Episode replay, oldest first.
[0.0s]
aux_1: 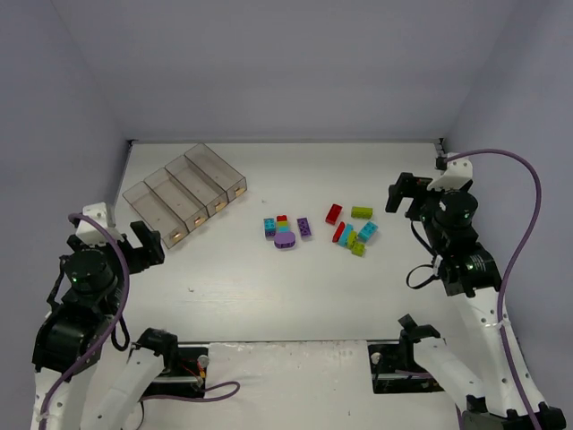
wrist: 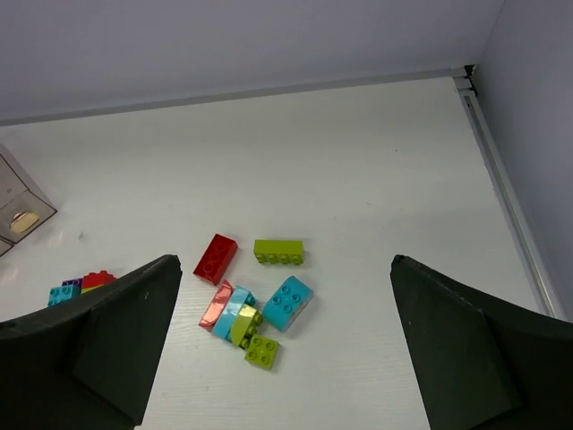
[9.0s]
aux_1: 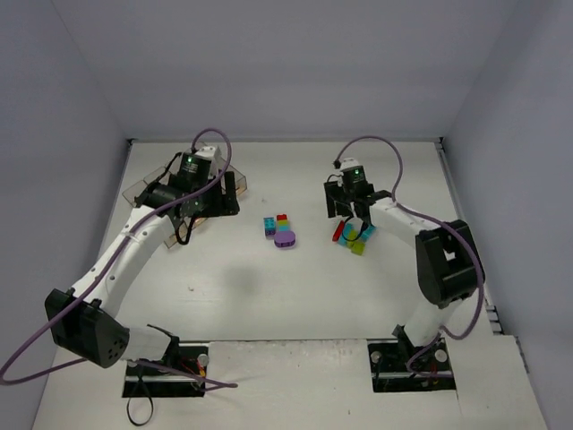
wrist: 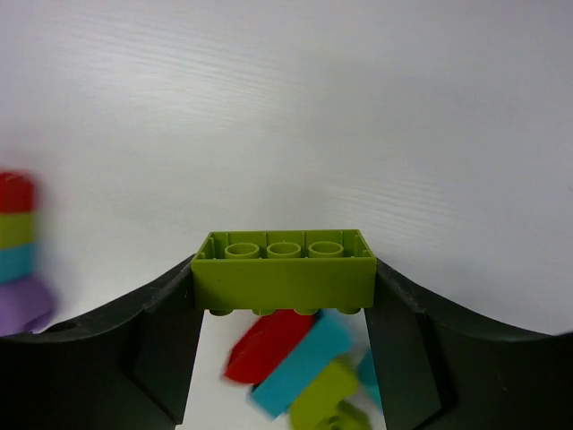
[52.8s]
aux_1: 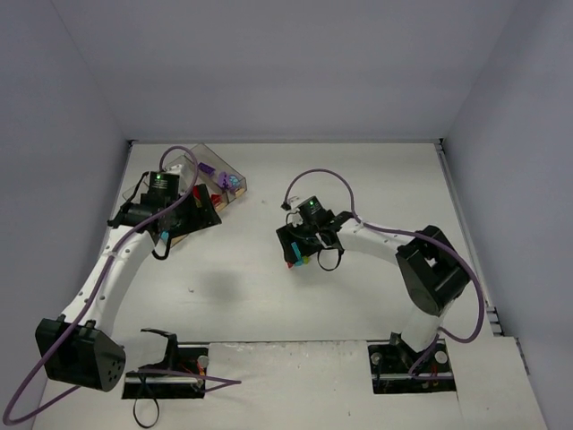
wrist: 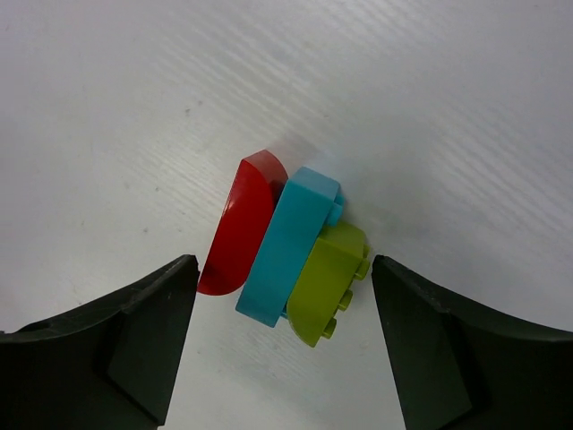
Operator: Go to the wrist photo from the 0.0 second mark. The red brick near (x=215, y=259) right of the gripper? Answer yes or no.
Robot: no
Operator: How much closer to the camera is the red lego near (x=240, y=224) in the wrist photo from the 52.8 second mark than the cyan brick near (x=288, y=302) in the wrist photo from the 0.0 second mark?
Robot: 27.4 cm
